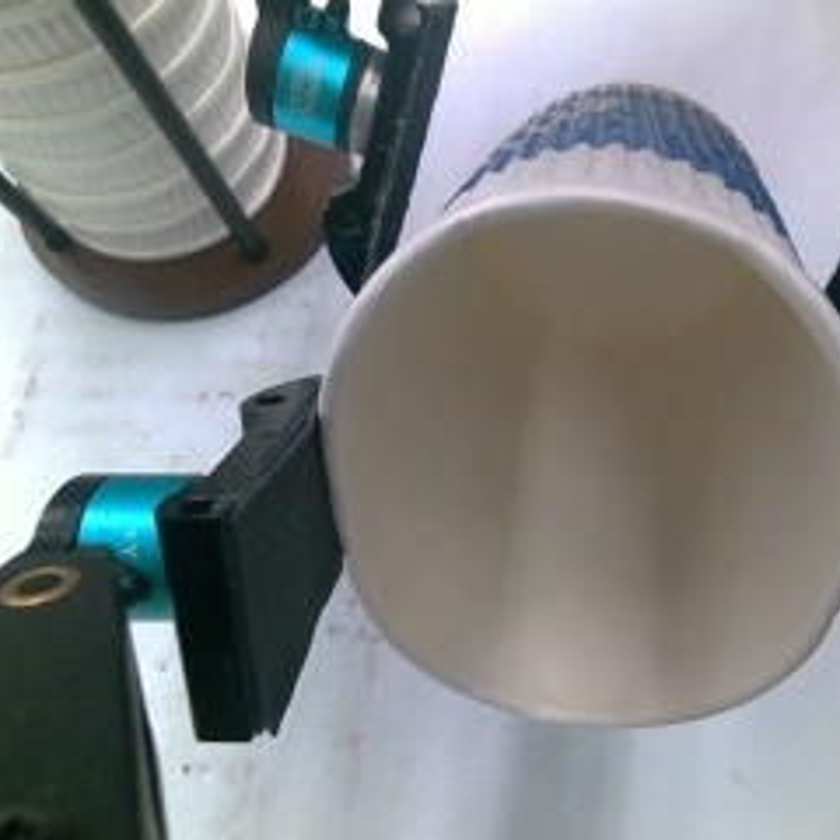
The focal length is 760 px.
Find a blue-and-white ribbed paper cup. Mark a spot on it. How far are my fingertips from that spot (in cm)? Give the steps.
Where the fingertips would meet: at (579, 469), depth: about 11.4 cm
Blue-and-white ribbed paper cup: at (603, 446), depth: about 14.5 cm
Ahead = object depth - fingertip depth = 14.5 - 11.4 = 3.1 cm
Right of the fingertips: about 0.7 cm
Down from the fingertips: about -0.2 cm
Distance = sqrt(ahead^2 + right^2 + down^2) = sqrt(3.1^2 + 0.7^2 + (-0.2)^2) = 3.2 cm
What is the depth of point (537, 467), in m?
0.14
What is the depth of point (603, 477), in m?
0.14
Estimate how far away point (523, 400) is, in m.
0.15
